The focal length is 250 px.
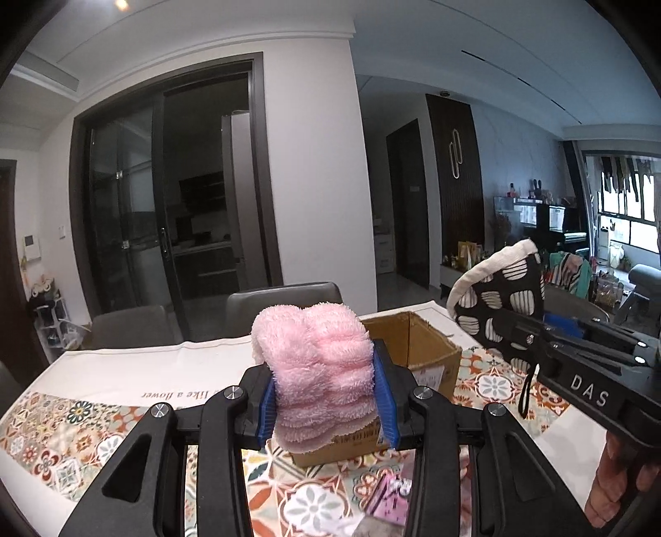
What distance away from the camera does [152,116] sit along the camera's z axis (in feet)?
3.72

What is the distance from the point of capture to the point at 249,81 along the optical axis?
1181 millimetres

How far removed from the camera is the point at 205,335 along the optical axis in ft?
7.92

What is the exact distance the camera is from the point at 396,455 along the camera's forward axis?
11.24 inches

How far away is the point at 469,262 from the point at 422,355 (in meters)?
2.22

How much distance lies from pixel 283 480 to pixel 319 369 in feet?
0.98

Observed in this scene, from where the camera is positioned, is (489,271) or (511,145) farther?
(511,145)

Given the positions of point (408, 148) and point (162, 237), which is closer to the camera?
point (162, 237)

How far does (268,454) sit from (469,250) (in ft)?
8.07

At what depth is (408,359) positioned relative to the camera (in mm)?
421

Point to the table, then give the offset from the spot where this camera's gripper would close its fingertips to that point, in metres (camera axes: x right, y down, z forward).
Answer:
(124, 372), offset (-0.554, 0.215, 0.366)

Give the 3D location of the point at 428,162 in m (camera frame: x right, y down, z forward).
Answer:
(1.103, -1.294, 2.405)

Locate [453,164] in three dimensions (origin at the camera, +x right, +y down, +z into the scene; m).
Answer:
(1.331, -1.232, 2.239)

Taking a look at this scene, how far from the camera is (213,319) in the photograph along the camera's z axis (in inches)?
105.44

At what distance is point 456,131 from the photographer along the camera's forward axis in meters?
2.11

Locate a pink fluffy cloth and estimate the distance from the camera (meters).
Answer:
[318, 364], 0.089 meters

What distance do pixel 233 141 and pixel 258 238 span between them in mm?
695

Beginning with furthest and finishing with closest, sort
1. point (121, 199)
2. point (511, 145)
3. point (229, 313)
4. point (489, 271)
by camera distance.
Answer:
point (511, 145) > point (121, 199) > point (229, 313) > point (489, 271)

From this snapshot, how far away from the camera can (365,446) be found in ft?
0.93
